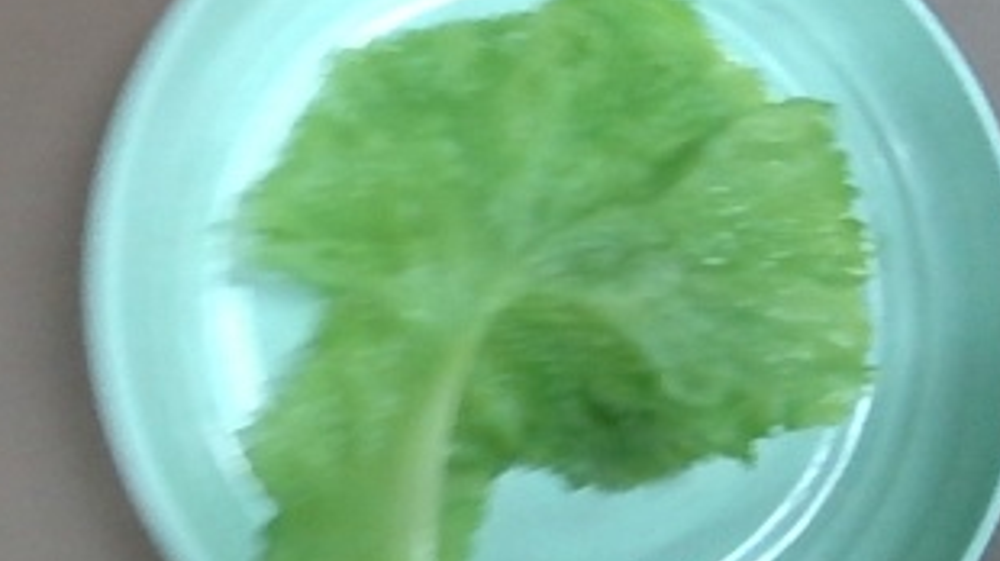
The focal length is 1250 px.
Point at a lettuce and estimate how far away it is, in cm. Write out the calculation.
Pixel: (582, 256)
Edge pixels: (265, 493), (770, 96)
Apparent span = sqrt((770 - 265)^2 + (493 - 96)^2) = 642 px
True span ≈ 13.8 cm
Depth = focal length * true span / apparent span = 1250 * 13.8 / 642 = 26.9 cm
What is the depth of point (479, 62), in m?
0.28
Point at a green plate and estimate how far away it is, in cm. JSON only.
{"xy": [833, 546], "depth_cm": 26.8}
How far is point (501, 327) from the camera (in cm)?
25.5
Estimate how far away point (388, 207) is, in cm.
26.4
